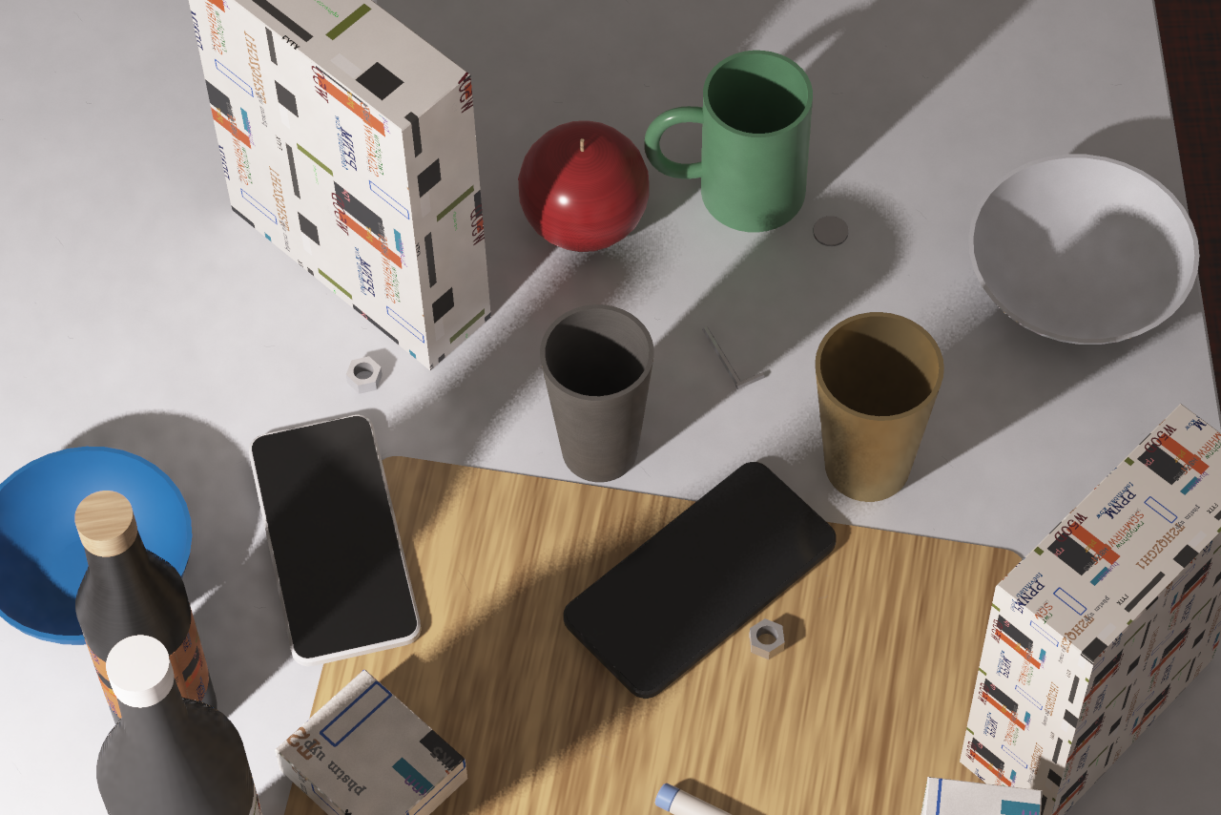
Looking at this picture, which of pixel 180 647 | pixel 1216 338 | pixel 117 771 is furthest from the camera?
pixel 1216 338

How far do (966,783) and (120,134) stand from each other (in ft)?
2.429

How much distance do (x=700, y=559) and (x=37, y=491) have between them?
0.399 metres

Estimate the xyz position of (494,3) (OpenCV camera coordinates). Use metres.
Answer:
(-0.078, -0.273, 2.014)

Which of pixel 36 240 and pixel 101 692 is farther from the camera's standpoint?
pixel 36 240

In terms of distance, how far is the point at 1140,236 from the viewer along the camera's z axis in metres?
1.895

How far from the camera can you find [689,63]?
1985mm

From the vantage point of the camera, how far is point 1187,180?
3047mm

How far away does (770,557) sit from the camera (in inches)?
69.97

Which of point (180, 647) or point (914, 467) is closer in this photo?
point (180, 647)

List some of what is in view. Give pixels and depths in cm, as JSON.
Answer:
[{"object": "cup", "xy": [875, 384], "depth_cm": 179.4}, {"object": "nut", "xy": [764, 648], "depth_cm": 174.3}]

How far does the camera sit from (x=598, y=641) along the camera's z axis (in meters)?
1.749

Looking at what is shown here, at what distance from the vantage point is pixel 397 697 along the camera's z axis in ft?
5.713

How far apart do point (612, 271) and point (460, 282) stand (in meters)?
0.124

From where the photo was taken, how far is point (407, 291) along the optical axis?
1800mm

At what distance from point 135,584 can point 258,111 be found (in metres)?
0.339

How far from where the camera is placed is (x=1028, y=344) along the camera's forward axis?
6.121 feet

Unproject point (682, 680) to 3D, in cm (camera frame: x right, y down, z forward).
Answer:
(4.2, 16.0, 174.4)
